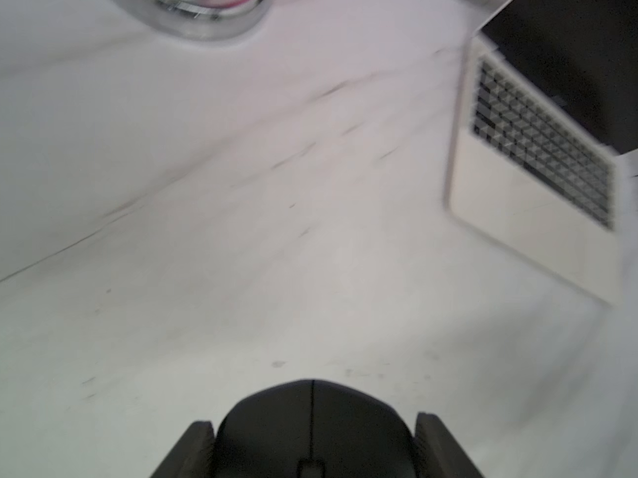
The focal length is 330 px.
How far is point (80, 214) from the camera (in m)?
0.189
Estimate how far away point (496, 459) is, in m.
0.297
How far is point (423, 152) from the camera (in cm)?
30.9
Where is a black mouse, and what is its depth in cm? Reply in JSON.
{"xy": [315, 470], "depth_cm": 7.0}
